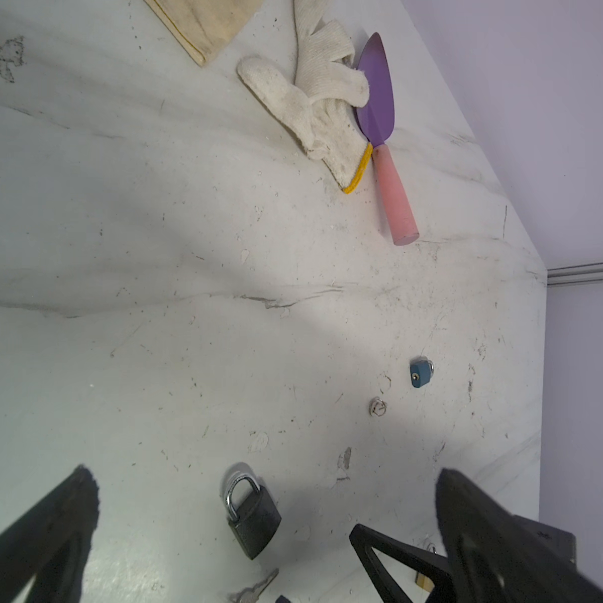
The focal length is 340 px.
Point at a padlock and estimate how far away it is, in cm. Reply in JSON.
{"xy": [254, 520], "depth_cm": 22.8}
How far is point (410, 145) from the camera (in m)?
0.430
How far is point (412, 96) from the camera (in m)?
0.442
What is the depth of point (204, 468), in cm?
22.2
